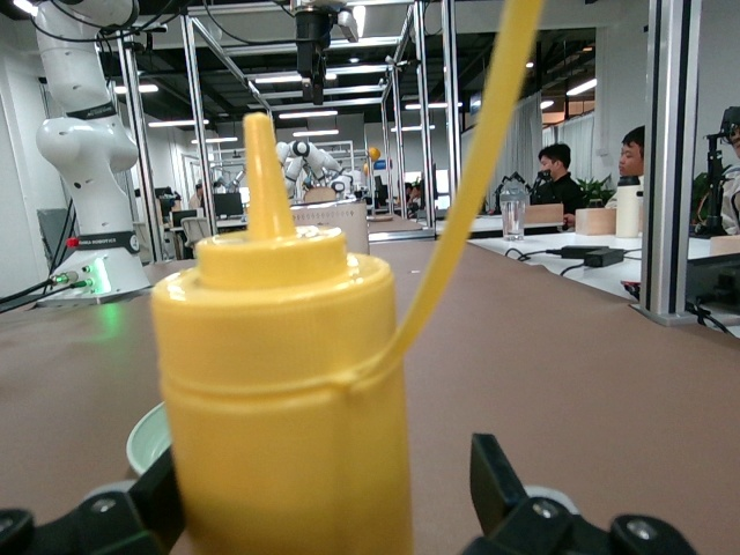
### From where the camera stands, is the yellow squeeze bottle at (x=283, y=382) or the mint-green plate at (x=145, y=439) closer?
the yellow squeeze bottle

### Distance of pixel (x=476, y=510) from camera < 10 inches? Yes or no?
yes

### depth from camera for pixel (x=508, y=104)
around 3.3 inches

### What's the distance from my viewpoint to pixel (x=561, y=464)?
around 11.6 inches

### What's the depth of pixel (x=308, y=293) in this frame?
around 3.5 inches

